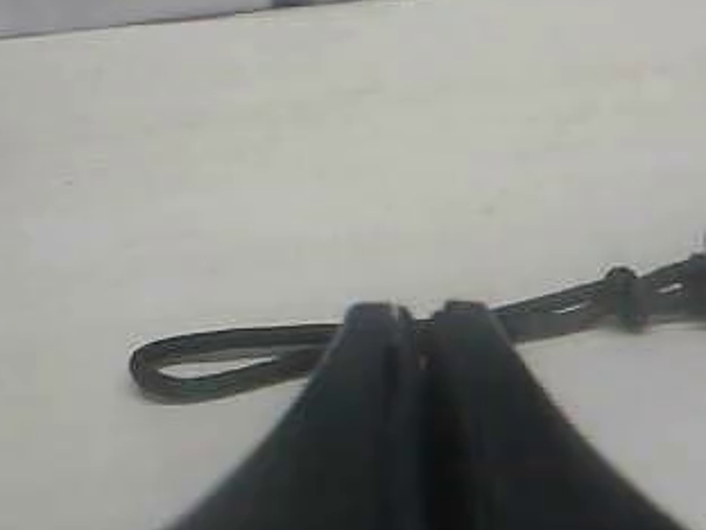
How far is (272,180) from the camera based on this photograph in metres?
0.525

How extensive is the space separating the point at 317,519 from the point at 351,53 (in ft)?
1.858

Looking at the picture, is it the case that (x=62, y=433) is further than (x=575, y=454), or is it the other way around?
(x=62, y=433)

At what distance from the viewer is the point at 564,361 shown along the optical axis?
401mm

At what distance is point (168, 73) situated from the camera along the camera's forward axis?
62.9 centimetres

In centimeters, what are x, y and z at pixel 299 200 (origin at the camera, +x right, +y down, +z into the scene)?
(-2.4, -2.9, 50.8)

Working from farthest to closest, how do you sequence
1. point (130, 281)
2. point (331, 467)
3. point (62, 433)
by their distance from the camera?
point (130, 281) > point (62, 433) > point (331, 467)

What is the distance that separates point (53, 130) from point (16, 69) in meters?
0.088

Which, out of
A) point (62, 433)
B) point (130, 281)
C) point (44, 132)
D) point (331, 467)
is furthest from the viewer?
point (44, 132)

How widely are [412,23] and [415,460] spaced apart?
573mm

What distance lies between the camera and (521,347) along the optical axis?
41.1cm

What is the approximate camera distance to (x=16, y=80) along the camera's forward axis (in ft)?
2.114

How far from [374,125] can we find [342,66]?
72 millimetres

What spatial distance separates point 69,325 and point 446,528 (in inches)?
15.07

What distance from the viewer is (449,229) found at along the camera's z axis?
1.557 feet

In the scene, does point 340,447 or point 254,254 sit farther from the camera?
point 254,254

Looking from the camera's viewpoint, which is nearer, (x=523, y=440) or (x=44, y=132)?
(x=523, y=440)

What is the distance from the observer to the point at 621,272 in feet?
1.407

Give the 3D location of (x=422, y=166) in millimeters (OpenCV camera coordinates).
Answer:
(32, -46, 519)

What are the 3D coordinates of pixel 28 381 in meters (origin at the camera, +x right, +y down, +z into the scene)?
(-0.119, 0.042, 0.431)

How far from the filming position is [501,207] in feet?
1.587

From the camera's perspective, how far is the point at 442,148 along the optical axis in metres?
0.530
